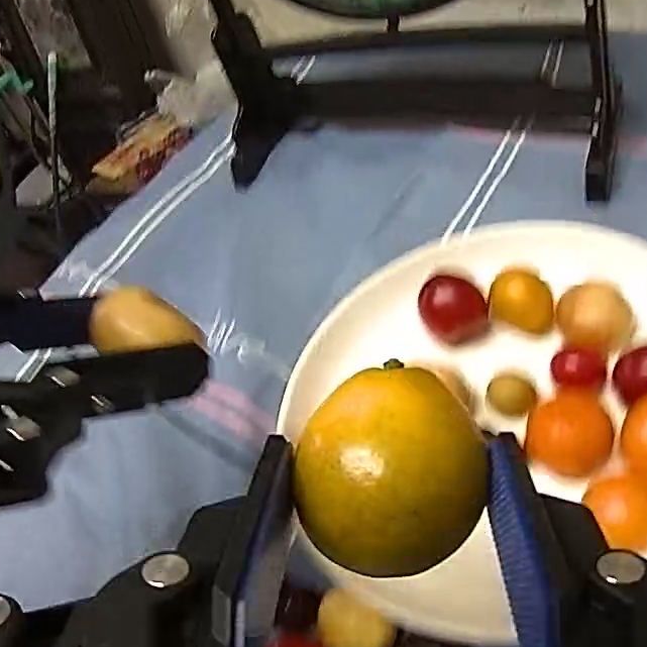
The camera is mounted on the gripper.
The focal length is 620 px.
> Turn this picture upside down. Is the yellow-green fruit at (390, 466) then on the left or right of the red tomato at (574, 366)?
Right
> Which direction would be a mistaken instruction for sliding from the red tomato at (574, 366) over to the yellow-green fruit at (390, 466) in this image, left or right?
Right
> Which of the yellow-green fruit at (390, 466) or the red tomato at (574, 366) could a straight wire from the camera reach only using the longer length?
The red tomato
